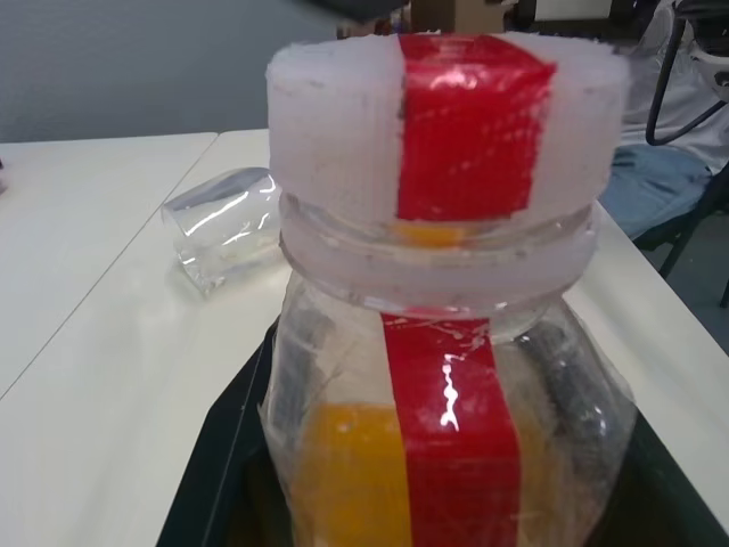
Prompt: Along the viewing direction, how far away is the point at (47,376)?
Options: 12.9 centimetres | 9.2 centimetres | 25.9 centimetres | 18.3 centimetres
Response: 25.9 centimetres

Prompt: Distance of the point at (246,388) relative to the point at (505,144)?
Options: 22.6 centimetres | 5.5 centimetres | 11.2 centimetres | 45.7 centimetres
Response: 5.5 centimetres

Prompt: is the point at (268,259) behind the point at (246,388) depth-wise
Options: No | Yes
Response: Yes

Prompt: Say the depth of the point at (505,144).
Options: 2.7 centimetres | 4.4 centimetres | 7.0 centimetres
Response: 7.0 centimetres

